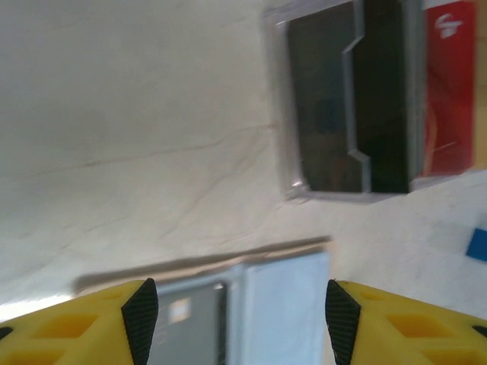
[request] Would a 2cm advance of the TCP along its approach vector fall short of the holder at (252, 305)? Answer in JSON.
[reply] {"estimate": true}
